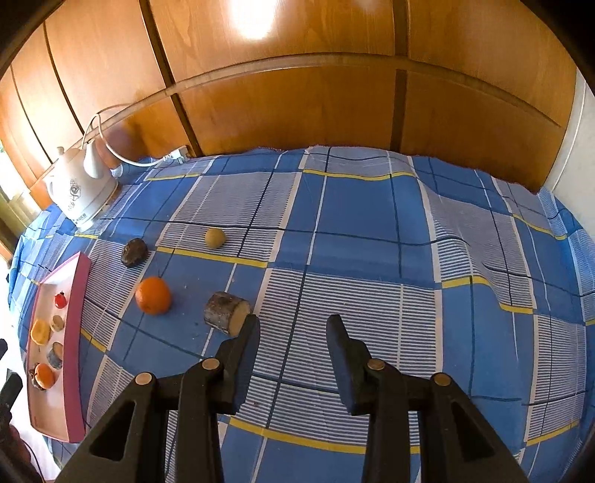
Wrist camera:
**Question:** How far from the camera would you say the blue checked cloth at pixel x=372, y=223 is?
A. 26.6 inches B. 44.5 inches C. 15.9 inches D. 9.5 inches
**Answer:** D. 9.5 inches

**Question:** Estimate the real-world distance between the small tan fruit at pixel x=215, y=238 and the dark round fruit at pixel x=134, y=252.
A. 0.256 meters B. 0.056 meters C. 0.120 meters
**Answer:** C. 0.120 meters

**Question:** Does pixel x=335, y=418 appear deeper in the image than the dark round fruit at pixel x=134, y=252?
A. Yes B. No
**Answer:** B. No

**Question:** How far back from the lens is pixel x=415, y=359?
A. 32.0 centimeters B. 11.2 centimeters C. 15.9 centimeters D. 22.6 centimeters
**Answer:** C. 15.9 centimeters

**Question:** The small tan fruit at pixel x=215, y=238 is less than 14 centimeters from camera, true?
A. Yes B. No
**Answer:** B. No

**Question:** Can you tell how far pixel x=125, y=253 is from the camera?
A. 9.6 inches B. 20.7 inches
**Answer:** A. 9.6 inches

